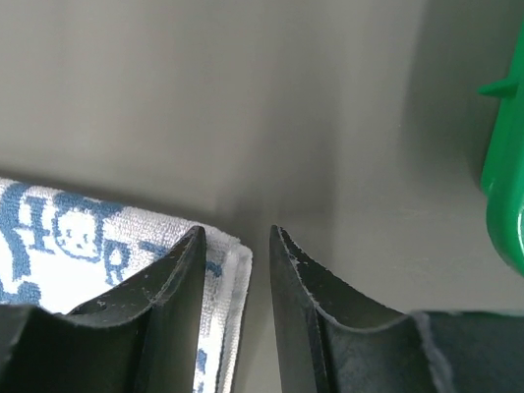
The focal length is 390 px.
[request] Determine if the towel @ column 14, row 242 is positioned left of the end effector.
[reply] yes
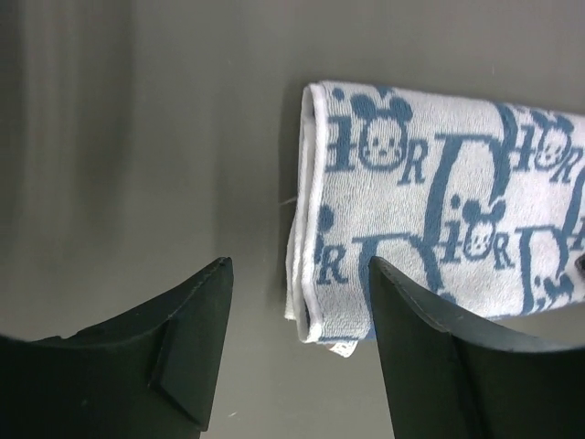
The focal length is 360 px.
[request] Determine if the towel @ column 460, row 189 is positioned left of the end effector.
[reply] no
